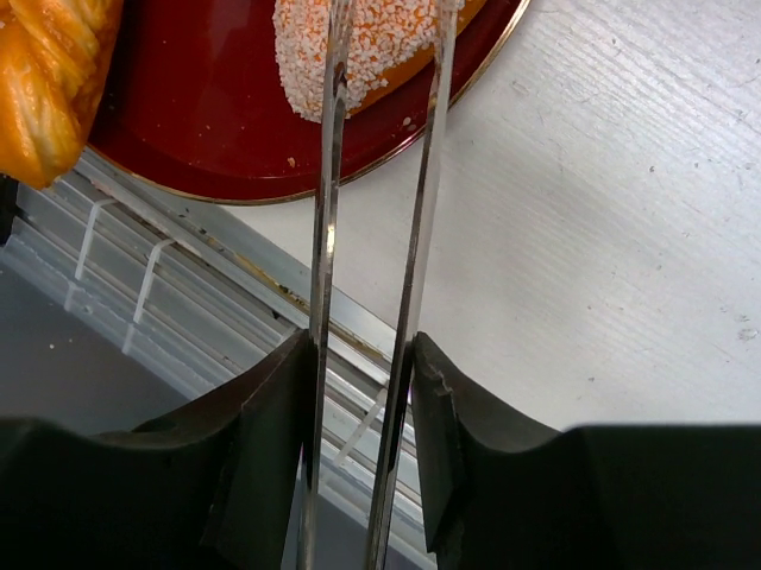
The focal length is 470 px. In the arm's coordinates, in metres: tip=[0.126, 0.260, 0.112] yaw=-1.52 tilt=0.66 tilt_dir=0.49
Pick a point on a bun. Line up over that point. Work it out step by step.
Bun: pixel (56, 44)
Spot straight below the gripper: (431, 270)
Error right in the picture ≈ -0.158 m
Error up in the picture ≈ 0.104 m
Picture right, in the arm's axes = (cos(yaw), sin(yaw)) = (cos(-1.52), sin(-1.52)) = (0.051, -0.999)
Picture up, in the arm's axes = (-sin(yaw), cos(yaw)) = (0.999, 0.051)
Move = error right × picture right + error up × picture up = -0.158 × (0.051, -0.999) + 0.104 × (0.999, 0.051) = (0.096, 0.163) m
Goal = tip + move = (0.126, 0.260) + (0.096, 0.163) = (0.222, 0.423) m
Length of the move = √(0.096² + 0.163²) = 0.189 m
Lined up before moving (within 0.02 m)? 0.189 ≥ 0.02, so no
